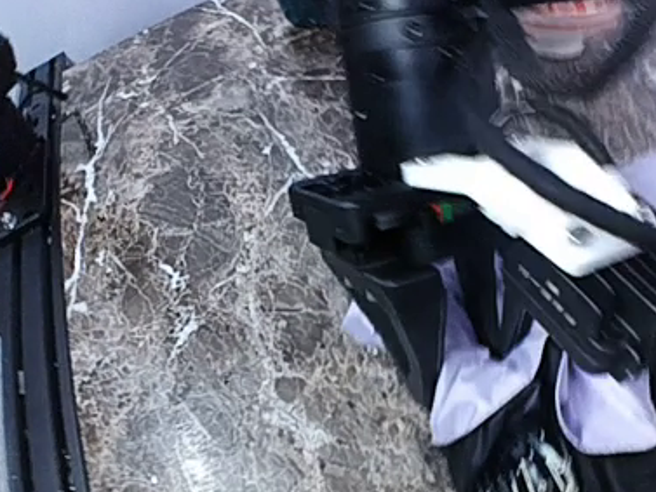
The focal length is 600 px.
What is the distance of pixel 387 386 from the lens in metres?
0.293

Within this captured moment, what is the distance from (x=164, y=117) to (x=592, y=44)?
0.357 meters

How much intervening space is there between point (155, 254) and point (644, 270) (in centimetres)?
32.3

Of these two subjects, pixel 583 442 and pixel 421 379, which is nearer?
pixel 583 442

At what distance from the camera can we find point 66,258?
1.372 ft

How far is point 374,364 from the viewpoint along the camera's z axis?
0.303m

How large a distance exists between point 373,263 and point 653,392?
109 millimetres

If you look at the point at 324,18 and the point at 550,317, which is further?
the point at 324,18

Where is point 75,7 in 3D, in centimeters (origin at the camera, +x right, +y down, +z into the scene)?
(-30.4, -28.9, 64.0)

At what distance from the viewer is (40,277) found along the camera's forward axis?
41.3 cm

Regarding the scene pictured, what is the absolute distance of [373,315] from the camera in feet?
0.708

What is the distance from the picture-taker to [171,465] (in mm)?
294

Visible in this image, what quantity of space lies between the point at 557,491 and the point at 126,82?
53.1 cm

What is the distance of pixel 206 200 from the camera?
416 mm

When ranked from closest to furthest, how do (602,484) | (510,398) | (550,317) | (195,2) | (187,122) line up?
(550,317) < (602,484) < (510,398) < (187,122) < (195,2)

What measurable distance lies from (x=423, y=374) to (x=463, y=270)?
0.042 metres

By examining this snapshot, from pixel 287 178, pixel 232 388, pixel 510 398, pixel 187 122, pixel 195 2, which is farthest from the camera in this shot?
pixel 195 2

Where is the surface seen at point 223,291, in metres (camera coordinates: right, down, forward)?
(-0.064, 0.027, 0.359)

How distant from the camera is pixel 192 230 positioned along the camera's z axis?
0.400 m

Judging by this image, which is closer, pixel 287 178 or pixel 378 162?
pixel 378 162

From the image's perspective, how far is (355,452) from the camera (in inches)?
10.82

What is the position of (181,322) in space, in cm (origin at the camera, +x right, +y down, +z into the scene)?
(-8.9, 4.5, 35.2)

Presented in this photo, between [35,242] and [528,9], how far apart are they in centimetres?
40.7
